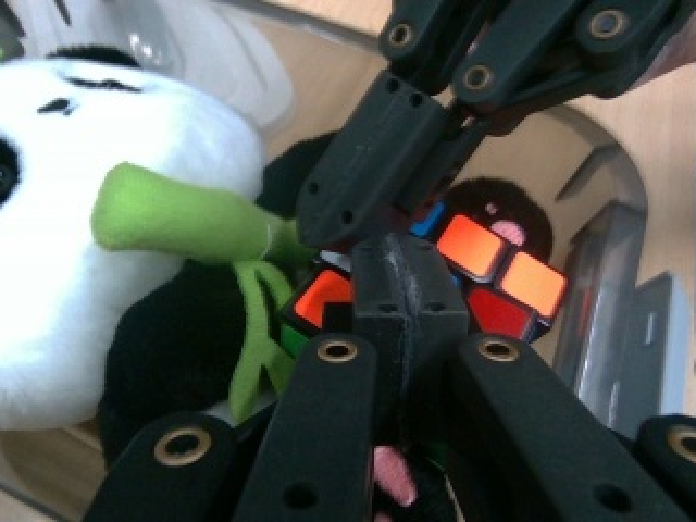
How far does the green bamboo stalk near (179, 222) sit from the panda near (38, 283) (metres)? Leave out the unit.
0.048
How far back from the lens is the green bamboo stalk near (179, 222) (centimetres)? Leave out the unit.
10.2
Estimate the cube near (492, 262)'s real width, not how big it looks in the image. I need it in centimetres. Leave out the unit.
1.5
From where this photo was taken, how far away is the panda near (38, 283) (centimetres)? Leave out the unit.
12.0
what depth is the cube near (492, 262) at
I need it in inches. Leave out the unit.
4.3
